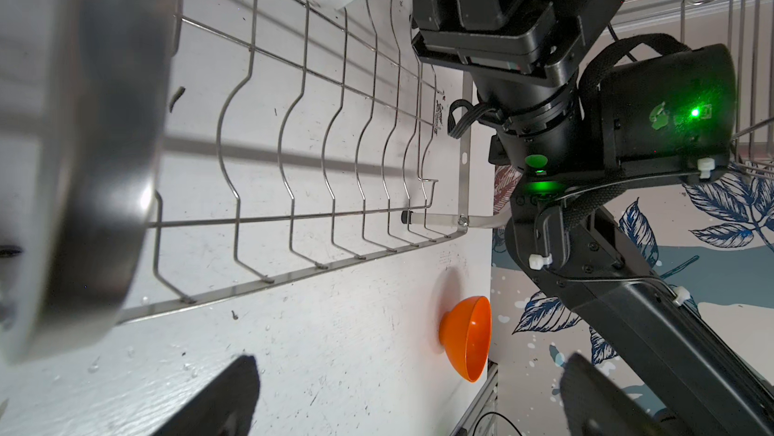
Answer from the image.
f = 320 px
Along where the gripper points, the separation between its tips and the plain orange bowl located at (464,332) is 9.6 inches.
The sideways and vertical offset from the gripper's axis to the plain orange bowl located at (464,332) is 3.2 inches right and 10.8 inches down.
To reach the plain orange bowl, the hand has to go right.
